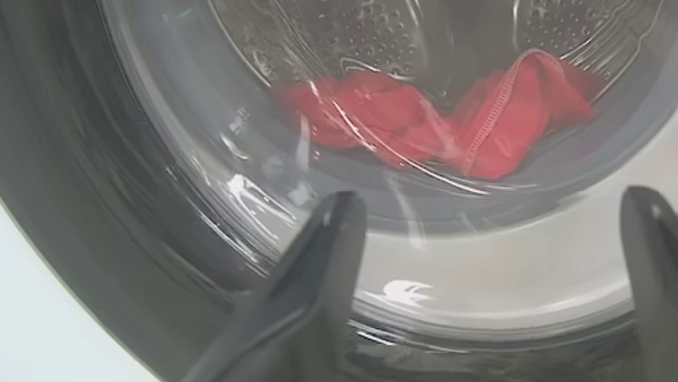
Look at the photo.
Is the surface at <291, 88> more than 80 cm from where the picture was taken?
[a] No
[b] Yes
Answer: a
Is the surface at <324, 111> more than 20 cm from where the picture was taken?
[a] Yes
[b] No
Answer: a
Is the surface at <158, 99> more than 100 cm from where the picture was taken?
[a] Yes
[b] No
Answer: b
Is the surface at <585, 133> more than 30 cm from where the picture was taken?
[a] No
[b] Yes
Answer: b
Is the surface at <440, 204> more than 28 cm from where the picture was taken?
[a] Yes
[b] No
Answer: a
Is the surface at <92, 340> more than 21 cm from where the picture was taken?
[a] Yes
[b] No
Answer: a
